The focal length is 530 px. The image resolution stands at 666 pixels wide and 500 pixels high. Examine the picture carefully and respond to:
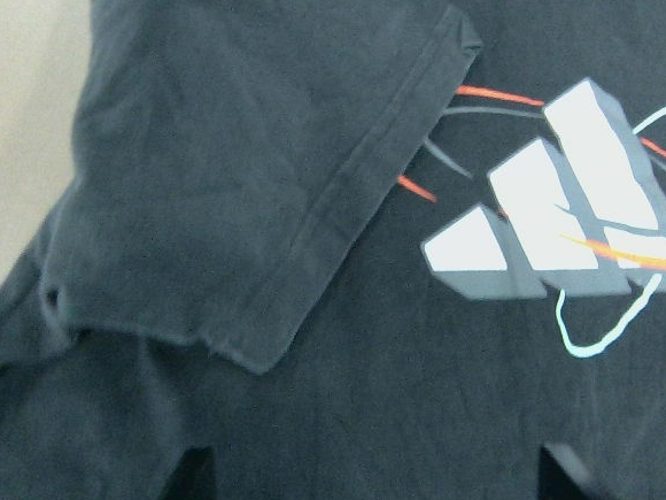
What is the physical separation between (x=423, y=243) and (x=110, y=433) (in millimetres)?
160

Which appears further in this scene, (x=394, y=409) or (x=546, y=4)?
(x=546, y=4)

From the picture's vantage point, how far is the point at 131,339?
220mm

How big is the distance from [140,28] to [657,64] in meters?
0.29

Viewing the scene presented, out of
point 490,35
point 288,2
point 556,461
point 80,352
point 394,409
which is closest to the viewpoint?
point 556,461

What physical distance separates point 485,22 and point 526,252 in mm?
124

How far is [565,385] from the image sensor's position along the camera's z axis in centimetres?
26.2

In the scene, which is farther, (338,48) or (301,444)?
(338,48)

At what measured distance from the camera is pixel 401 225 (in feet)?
0.85

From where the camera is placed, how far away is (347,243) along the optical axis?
245 millimetres

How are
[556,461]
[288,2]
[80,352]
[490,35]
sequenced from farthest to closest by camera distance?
1. [490,35]
2. [288,2]
3. [80,352]
4. [556,461]

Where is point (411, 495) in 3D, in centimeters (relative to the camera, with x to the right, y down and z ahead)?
(3.5, 10.9, 23.5)

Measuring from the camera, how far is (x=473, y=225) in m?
0.27

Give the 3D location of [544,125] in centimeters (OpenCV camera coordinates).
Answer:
(11.4, -6.7, 28.8)

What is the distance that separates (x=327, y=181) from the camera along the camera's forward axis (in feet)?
0.82

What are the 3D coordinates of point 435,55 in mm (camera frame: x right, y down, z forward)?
(52, -98, 272)

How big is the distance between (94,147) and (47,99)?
1.18 inches

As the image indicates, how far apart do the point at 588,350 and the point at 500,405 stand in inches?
2.31

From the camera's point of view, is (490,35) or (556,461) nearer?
(556,461)

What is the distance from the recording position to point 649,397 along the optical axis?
0.911ft

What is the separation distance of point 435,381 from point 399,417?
0.02m

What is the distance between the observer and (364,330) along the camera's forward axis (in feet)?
0.81

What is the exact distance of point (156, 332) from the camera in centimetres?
21.6
